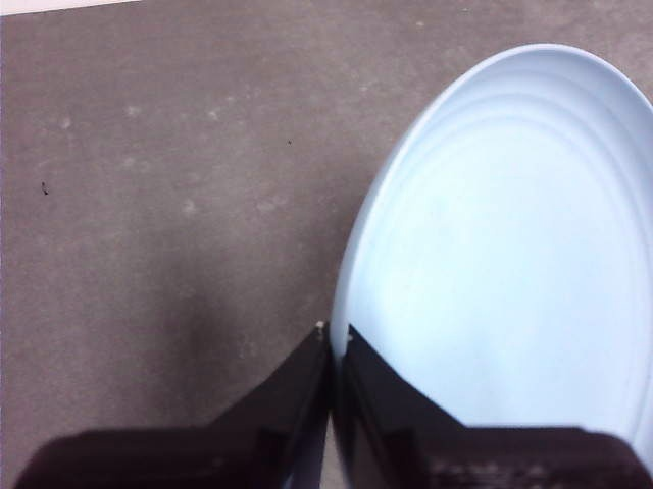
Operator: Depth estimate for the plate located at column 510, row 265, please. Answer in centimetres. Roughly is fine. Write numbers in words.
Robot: eighteen centimetres
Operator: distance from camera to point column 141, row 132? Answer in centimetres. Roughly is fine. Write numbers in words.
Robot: forty-eight centimetres
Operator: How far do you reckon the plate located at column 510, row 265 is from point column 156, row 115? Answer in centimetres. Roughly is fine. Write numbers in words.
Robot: forty-four centimetres
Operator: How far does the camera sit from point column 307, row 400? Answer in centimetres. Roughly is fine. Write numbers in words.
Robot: nine centimetres
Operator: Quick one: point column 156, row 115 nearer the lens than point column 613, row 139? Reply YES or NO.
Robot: NO
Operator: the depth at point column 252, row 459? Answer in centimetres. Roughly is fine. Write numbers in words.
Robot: five centimetres
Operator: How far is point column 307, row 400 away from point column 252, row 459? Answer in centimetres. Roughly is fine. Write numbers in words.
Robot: four centimetres
